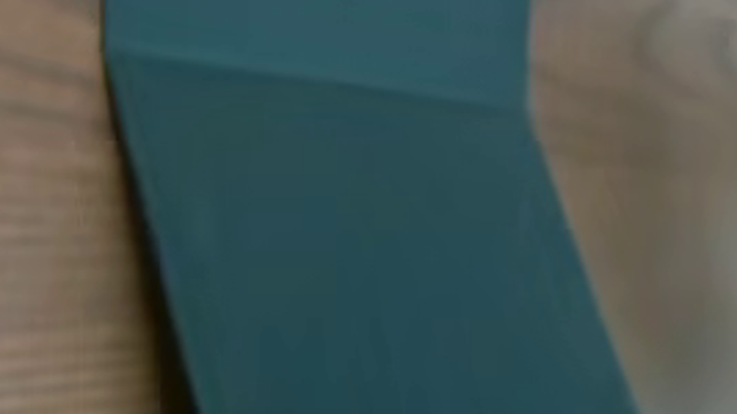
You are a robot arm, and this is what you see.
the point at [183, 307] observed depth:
25.7cm
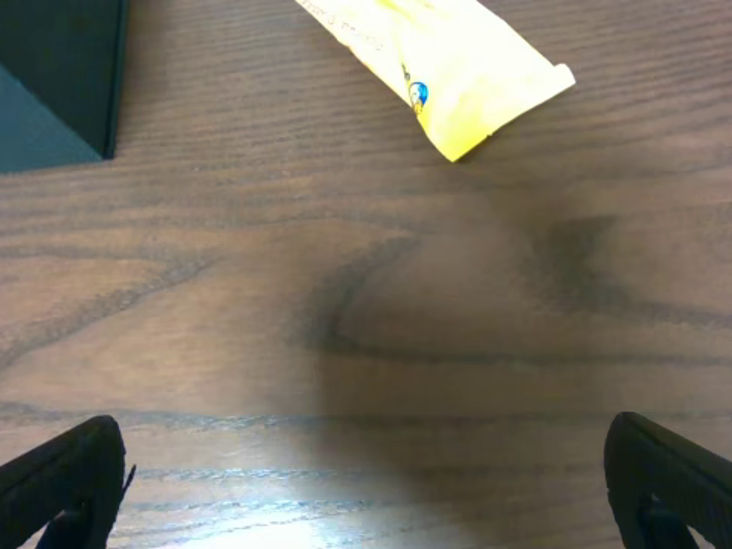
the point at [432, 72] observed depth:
18.9cm
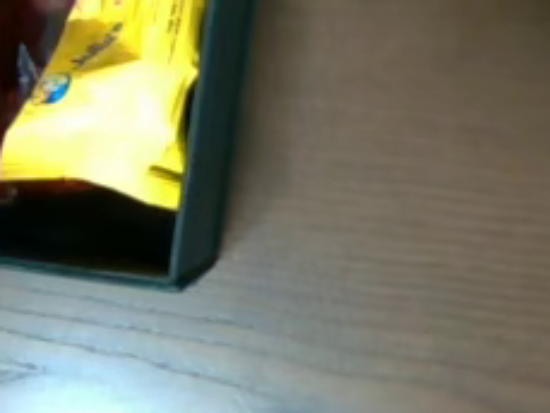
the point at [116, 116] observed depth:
23.2cm
